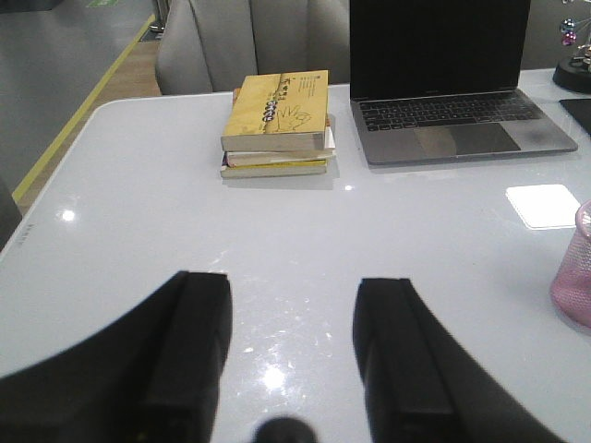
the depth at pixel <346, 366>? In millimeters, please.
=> 409 millimeters
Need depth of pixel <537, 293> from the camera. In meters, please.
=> 0.464 meters
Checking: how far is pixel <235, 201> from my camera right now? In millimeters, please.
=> 611 millimeters
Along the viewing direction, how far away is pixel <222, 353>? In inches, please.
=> 3.9 inches
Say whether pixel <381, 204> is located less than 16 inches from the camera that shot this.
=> no
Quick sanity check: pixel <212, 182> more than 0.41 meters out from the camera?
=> yes
